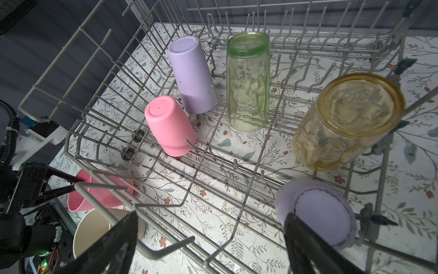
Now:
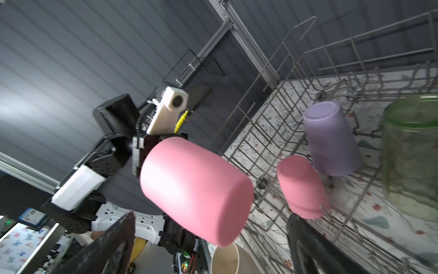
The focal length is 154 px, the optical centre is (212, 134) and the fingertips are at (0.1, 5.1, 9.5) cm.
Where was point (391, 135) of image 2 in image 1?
[230, 64]
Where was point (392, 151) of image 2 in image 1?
[231, 79]
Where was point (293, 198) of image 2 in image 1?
[164, 140]
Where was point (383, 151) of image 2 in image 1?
[227, 81]
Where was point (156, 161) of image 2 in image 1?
out of view
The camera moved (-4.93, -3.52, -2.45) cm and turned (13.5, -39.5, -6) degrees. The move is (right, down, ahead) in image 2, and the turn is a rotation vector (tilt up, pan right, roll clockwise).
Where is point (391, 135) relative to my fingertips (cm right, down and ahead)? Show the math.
In image 1: (230, 64)
Lens distortion: small, but non-square pixels can throw off triangulation
Depth by eye ≈ 18.9 cm
Right of the camera ≈ 22.2 cm
Down from the camera ≈ 0.1 cm
Offset = (right, down, depth) - fingertips = (22.2, 0.1, 18.9) - (0.1, 5.1, 9.5) = (22.1, -5.0, 9.4) cm
Between the fingers? no
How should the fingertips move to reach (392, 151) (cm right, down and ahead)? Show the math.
In image 1: (231, 79)
Lens distortion: small, but non-square pixels can throw off triangulation
Depth by eye ≈ 19.1 cm
Right of the camera ≈ 22.5 cm
Down from the camera ≈ 2.0 cm
Offset = (right, down, depth) - fingertips = (22.5, 2.0, 19.1) - (0.1, 5.1, 9.5) = (22.4, -3.1, 9.6) cm
Between the fingers? no
